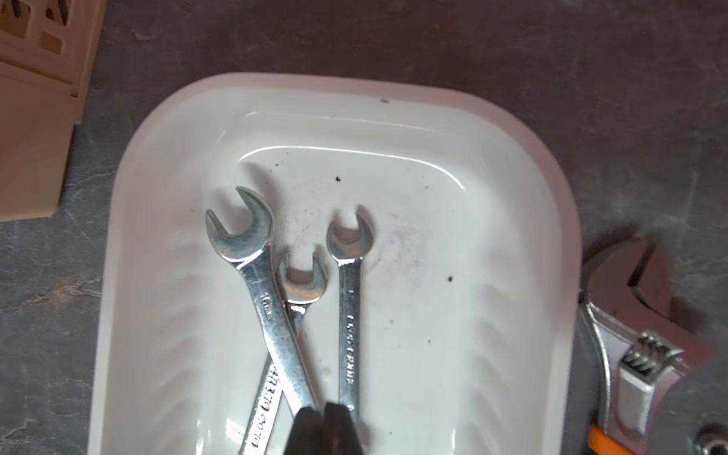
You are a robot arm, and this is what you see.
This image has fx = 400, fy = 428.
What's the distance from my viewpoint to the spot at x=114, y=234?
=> 142 millimetres, roughly.
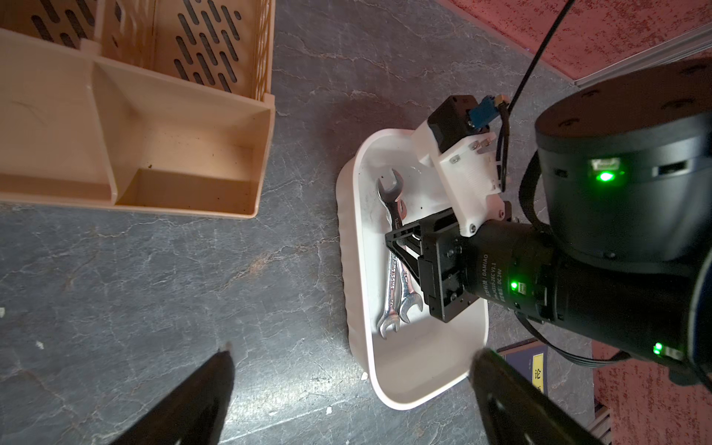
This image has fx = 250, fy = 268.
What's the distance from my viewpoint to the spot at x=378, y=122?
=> 310 millimetres, roughly.
